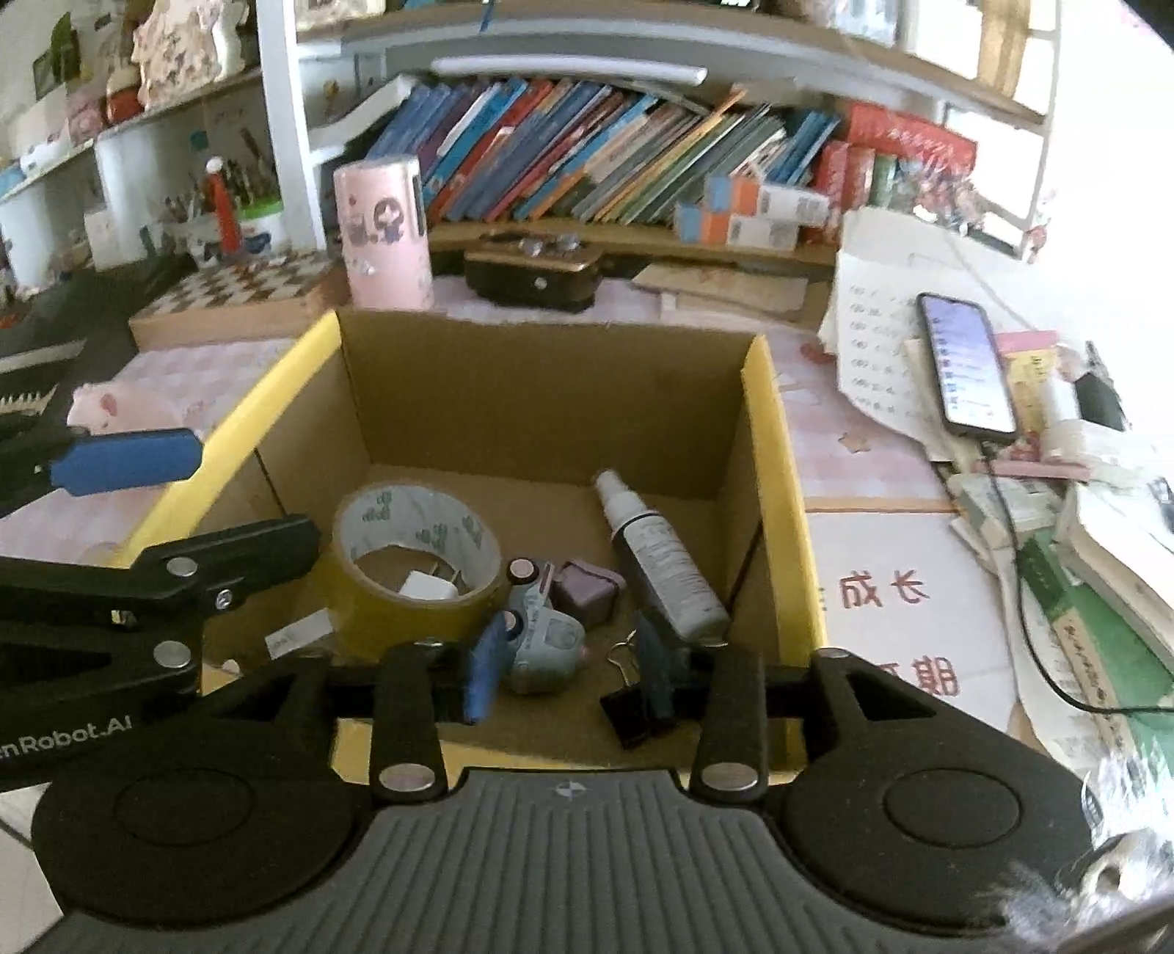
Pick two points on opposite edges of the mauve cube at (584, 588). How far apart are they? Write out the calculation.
Actual size ≈ 2.6 cm
Edge pixels: (573, 617), (594, 565)
Apparent size = √((594 - 573)² + (617 - 565)²) = 56 px
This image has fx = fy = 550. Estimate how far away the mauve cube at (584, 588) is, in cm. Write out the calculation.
Distance = focal length × actual size / apparent size = 550 × 2.6 / 56 = 25.5 cm
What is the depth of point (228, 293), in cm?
50.9
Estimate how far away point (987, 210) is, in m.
0.516
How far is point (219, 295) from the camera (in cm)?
50.9
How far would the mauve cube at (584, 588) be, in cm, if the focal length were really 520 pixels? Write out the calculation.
Distance = focal length × actual size / apparent size = 520 × 2.6 / 56 = 24.1 cm
